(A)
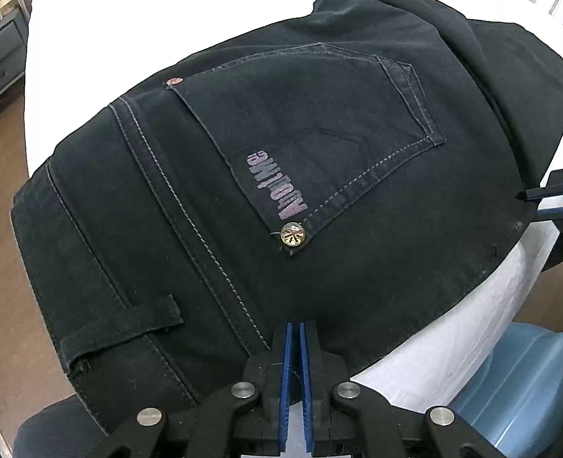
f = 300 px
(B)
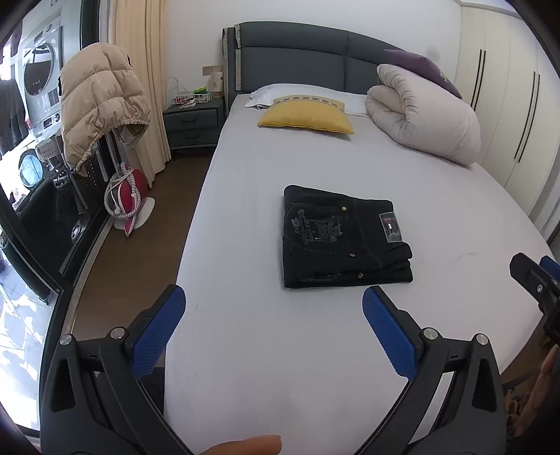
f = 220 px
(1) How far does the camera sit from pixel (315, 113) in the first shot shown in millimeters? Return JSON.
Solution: {"answer_mm": 139}
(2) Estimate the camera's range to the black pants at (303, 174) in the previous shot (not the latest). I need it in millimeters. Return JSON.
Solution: {"answer_mm": 130}
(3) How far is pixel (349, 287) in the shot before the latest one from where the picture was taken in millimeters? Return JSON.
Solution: {"answer_mm": 126}
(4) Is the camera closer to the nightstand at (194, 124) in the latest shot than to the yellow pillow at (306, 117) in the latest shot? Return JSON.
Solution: {"answer": false}
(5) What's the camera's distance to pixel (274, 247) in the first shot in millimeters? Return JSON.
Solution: {"answer_mm": 122}
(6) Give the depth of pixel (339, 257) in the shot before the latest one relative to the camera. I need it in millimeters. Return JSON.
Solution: {"answer_mm": 126}
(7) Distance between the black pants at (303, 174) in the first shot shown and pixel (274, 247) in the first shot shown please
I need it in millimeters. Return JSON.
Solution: {"answer_mm": 34}
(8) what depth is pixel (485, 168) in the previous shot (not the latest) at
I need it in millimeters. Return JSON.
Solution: {"answer_mm": 142}
